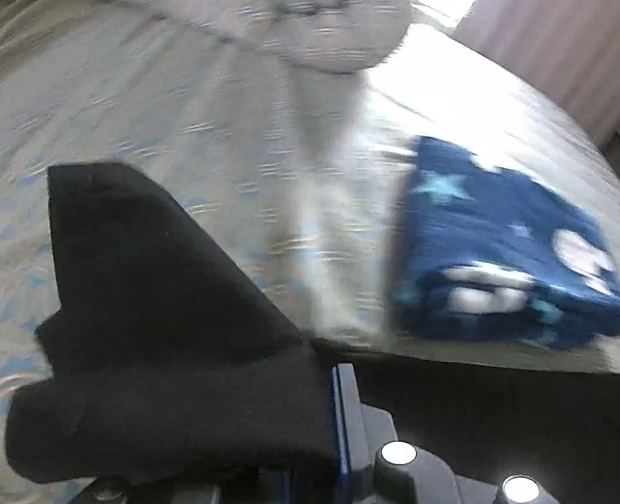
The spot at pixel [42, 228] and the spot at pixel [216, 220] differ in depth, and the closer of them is the spot at pixel [42, 228].
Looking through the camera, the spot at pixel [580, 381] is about 307 millimeters away.
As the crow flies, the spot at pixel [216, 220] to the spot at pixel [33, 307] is 154 millimeters.
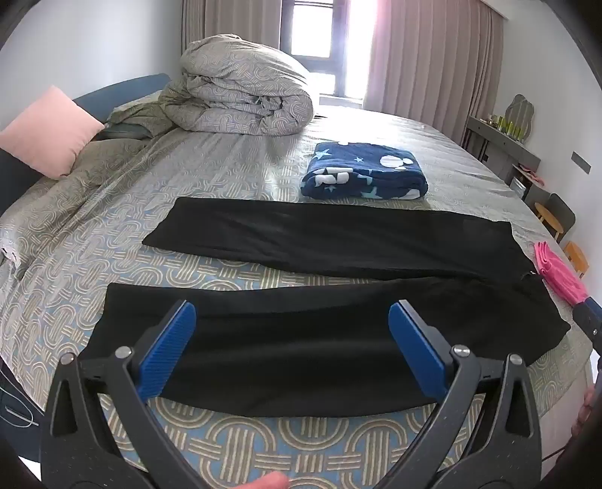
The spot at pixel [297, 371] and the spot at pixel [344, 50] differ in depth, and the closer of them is the spot at pixel [297, 371].
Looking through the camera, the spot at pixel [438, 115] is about 1776 millimeters away.
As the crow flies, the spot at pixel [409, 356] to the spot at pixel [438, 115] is 2605 millimeters.
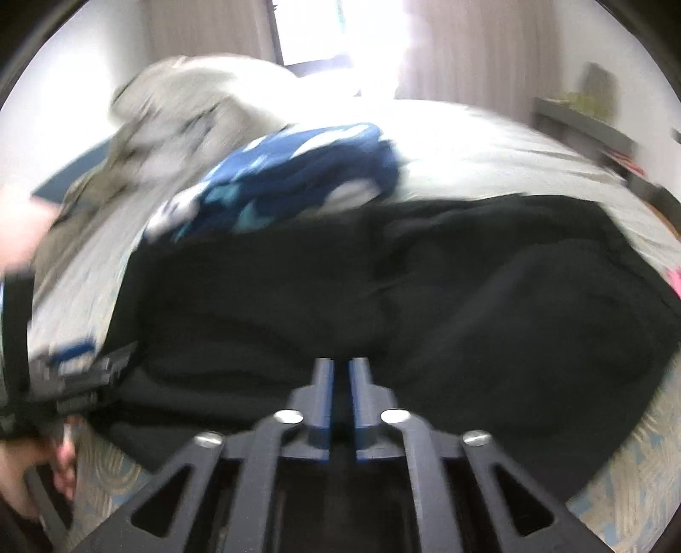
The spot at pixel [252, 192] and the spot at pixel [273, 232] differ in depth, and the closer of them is the spot at pixel [273, 232].
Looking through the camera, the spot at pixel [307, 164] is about 217 millimeters away.
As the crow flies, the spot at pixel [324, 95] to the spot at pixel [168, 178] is 1780 millimeters.
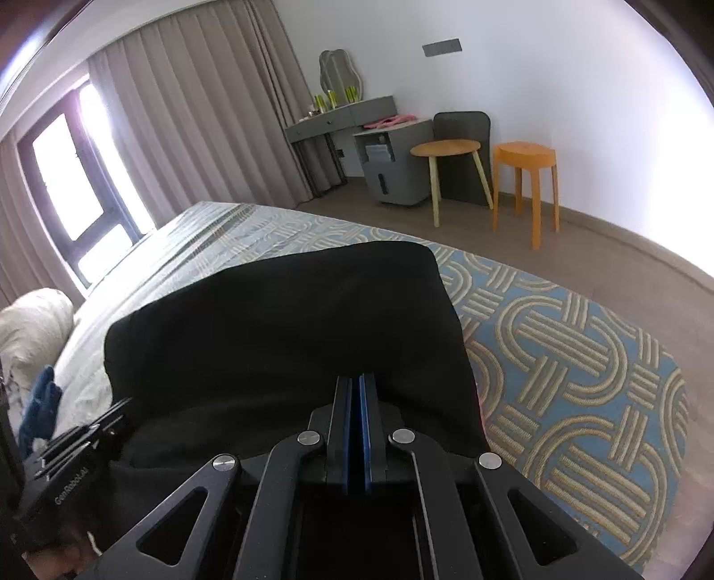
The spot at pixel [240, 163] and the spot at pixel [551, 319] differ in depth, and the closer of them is the spot at pixel [551, 319].
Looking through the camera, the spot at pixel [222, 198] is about 1846 millimeters away.
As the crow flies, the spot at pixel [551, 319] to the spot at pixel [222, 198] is 2260 millimeters.
